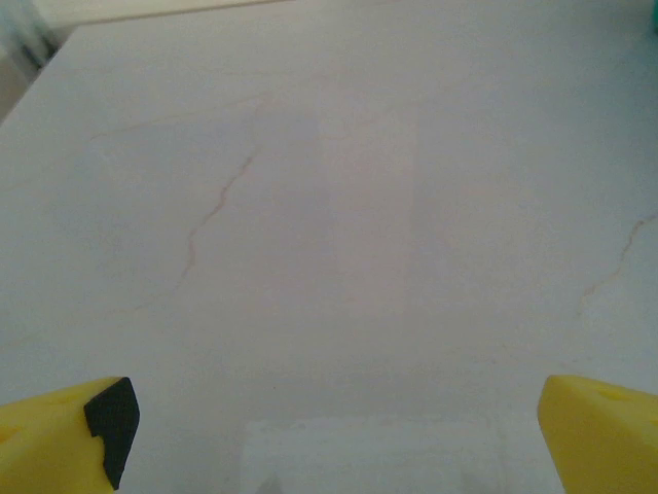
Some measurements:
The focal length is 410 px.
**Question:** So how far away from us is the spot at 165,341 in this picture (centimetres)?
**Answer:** ~17.9 cm.

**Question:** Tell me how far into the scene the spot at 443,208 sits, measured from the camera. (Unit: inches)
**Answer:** ~8.1 in.

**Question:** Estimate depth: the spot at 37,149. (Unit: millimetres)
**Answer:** ~280 mm.

